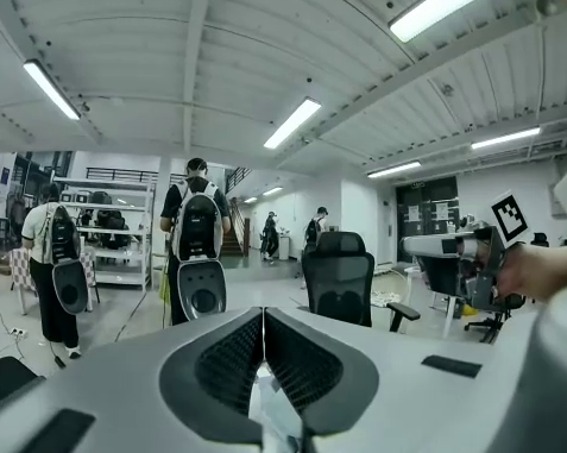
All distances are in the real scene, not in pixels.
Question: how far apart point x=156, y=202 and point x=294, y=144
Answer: 2.98 meters.

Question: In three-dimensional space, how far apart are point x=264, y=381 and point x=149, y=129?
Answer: 3.80 meters.

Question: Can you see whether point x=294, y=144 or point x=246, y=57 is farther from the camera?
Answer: Point x=294, y=144.

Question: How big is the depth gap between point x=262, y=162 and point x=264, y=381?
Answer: 3.67 meters.

